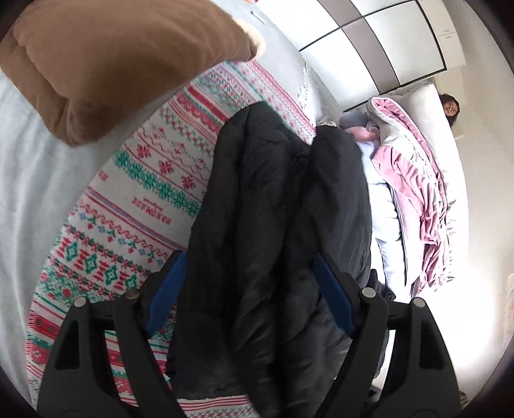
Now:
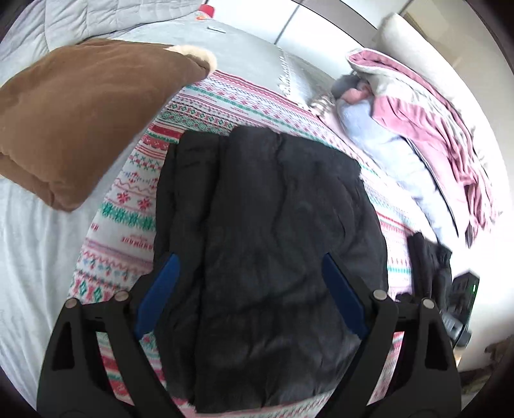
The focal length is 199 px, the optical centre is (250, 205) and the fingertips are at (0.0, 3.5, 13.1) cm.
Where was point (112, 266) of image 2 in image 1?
[116, 232]
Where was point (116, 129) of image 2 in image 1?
[169, 71]
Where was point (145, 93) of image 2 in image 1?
[204, 50]
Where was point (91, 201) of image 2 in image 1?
[105, 142]
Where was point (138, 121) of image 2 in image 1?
[186, 75]
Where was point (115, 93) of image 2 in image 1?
[179, 35]
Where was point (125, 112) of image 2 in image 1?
[183, 60]
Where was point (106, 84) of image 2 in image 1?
[172, 21]
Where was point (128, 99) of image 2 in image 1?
[189, 48]
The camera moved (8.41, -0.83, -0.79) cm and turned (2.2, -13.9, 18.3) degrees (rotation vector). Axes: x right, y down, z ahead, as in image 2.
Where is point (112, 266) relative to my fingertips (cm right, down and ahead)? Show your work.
Same point in image 1: (116, 232)
Lens distortion: too large to triangulate
Estimated depth ≈ 16.9 cm
Right of the camera ≈ -15.0 cm
Down from the camera ≈ 6.7 cm
Offset = (right, down, depth) - fingertips = (-15.0, 6.7, 16.9) - (0.0, 3.5, 13.1) = (-15.0, 3.2, 3.8) cm
Between the fingers? no
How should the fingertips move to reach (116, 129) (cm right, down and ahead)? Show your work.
Same point in image 1: (169, 71)
Lens distortion: too large to triangulate
Estimated depth ≈ 18.3 cm
Right of the camera ≈ -15.9 cm
Down from the camera ≈ -9.0 cm
Offset = (right, down, depth) - fingertips = (-15.9, -9.0, 18.3) - (0.0, 3.5, 13.1) = (-15.9, -12.5, 5.2) cm
Between the fingers? no
